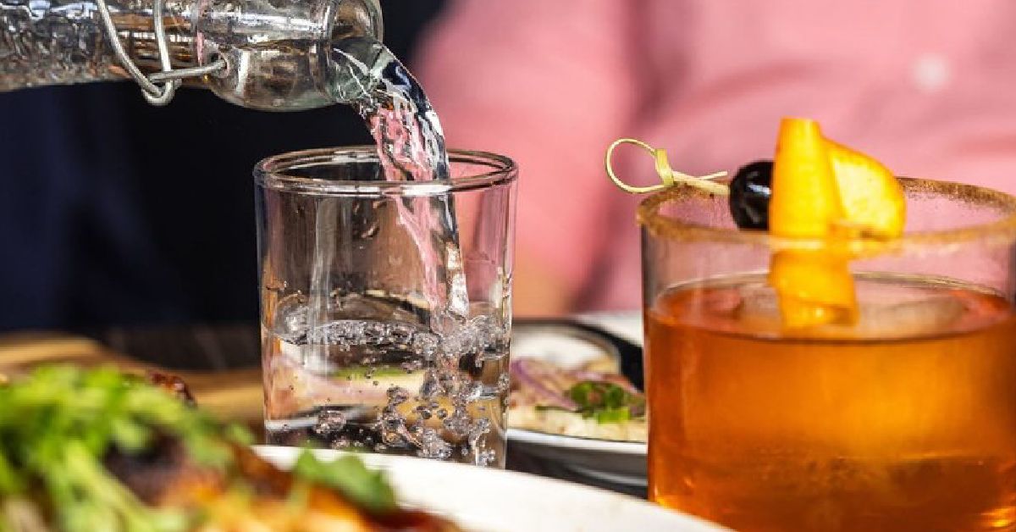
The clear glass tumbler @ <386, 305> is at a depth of 66.5 cm.
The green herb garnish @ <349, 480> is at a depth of 48.0 cm.
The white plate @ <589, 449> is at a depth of 66.8 cm.
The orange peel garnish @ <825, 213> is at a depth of 56.6 cm.
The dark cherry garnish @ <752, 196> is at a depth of 58.1 cm.
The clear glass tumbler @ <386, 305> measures 7.6 cm across.
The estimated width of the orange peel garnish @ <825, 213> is 3.5 cm.
